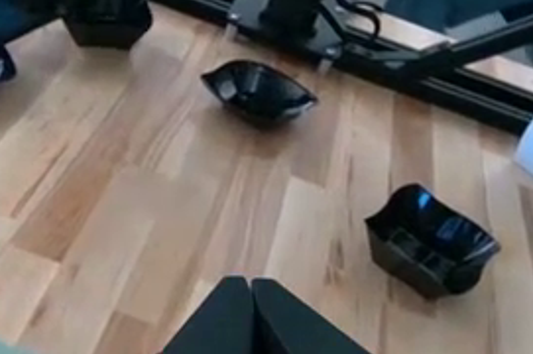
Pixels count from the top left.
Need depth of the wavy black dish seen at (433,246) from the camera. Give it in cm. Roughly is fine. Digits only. 49
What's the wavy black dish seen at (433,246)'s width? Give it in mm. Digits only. 87
